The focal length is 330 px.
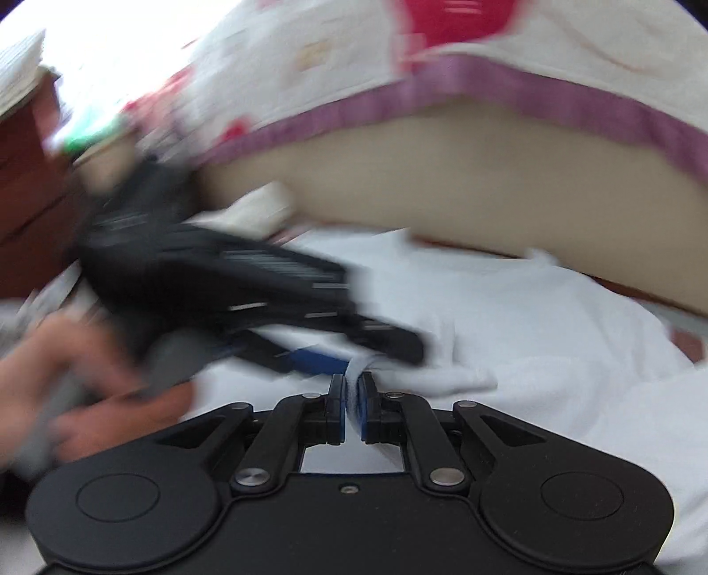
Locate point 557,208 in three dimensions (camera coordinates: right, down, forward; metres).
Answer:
(0.224, -0.108, 0.294)

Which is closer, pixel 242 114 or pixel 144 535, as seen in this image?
pixel 144 535

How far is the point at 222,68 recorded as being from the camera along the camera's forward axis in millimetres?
567

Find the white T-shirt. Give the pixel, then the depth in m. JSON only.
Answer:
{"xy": [553, 319], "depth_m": 0.268}

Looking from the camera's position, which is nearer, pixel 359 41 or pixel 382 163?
pixel 359 41

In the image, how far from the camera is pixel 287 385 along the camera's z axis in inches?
10.73

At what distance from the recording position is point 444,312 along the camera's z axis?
1.026 ft

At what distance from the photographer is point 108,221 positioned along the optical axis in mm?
113

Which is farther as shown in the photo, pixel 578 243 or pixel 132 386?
pixel 578 243

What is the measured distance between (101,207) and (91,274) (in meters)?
0.031

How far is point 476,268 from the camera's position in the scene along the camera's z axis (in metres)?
0.369

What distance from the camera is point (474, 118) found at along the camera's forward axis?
1.006 feet

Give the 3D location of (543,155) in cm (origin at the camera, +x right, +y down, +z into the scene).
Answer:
(20.1, -15.9, 27.4)

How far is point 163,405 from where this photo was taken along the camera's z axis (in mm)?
127

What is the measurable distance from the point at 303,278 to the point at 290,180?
1.768 ft

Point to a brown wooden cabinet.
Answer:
[27, 186]

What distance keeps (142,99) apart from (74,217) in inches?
18.99

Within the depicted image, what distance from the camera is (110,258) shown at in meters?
0.111
